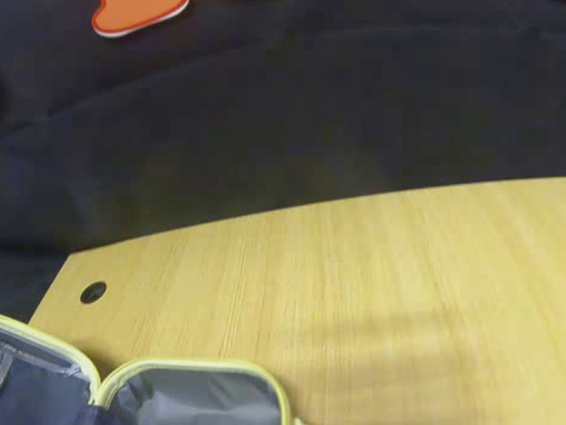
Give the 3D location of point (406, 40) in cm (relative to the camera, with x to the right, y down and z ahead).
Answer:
(15.9, -25.4, 43.3)

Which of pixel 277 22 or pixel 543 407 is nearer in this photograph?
pixel 543 407

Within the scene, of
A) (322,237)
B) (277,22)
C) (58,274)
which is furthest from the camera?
(58,274)

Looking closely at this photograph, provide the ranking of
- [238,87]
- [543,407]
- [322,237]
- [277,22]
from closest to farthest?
[543,407]
[277,22]
[238,87]
[322,237]

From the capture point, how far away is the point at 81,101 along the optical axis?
483 mm

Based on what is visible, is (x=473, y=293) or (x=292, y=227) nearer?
(x=473, y=293)

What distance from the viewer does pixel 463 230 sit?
20.83 inches

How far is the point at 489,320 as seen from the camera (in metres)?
0.39

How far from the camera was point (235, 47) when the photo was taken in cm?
44.6

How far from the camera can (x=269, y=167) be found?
593 mm

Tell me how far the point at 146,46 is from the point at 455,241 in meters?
0.50

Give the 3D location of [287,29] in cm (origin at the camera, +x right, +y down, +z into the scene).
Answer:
(1.4, -25.6, 43.0)

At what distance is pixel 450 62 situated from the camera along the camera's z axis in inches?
17.65

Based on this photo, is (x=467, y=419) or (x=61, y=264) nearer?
(x=467, y=419)

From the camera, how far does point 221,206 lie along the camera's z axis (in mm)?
649

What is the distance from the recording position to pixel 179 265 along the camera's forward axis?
0.62 meters

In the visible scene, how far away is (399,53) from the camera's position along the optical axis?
447 mm

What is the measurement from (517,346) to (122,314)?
554 mm

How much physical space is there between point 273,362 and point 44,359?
0.892 ft

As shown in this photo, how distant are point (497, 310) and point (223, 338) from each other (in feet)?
1.14

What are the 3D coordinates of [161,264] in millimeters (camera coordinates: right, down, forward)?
(-205, 96, 631)

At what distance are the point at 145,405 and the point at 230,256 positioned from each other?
296 mm

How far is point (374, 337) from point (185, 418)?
236 mm
